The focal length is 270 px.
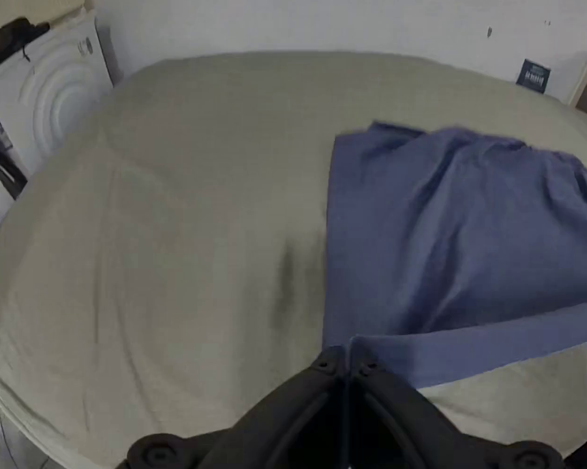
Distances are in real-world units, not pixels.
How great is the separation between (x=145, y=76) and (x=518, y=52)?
58.64 inches

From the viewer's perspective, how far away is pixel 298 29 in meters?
0.818

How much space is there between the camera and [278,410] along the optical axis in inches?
2.70

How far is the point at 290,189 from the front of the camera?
1.170 feet

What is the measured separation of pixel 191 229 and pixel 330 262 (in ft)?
0.603

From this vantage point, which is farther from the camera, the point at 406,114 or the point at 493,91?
the point at 493,91

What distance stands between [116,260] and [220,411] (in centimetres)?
23.4

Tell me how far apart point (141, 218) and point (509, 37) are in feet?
4.433

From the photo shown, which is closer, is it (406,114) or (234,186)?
(234,186)

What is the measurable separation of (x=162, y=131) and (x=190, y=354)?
44.0 cm

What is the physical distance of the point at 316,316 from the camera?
25.6cm

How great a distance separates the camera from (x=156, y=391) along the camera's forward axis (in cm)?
22.7

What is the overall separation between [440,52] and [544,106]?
0.464 m

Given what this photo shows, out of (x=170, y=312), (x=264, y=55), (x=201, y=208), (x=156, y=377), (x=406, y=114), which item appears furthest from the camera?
(x=264, y=55)

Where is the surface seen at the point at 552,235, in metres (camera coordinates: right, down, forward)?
(0.385, -0.001, 0.269)

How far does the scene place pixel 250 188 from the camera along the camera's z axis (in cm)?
36.4

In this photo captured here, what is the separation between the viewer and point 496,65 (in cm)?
74.3

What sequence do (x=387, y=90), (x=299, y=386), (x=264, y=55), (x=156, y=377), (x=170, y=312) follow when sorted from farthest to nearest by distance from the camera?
(x=264, y=55)
(x=387, y=90)
(x=170, y=312)
(x=156, y=377)
(x=299, y=386)

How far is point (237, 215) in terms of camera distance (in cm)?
33.8

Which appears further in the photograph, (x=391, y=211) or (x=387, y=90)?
(x=387, y=90)

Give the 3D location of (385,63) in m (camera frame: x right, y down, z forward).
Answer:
(0.271, -0.562, 0.714)

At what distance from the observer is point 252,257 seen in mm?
301

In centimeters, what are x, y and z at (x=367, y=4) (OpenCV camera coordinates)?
(21.4, -83.6, 70.2)
